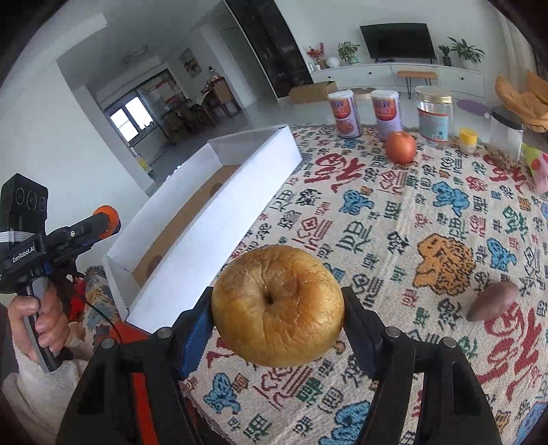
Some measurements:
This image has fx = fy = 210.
Input: Nearer to camera: the spot at (x=159, y=161), or the spot at (x=317, y=70)?
Output: The spot at (x=317, y=70) is closer.
Input: How much farther than the spot at (x=391, y=230) is the spot at (x=376, y=179) from the camera? Give it in m. No need to be exact.
Output: Around 0.08 m, I think.
Input: What's the distance to the spot at (x=255, y=254) from the camera position? Give it in m. No need to be exact.
Output: Somewhere near 0.10 m.
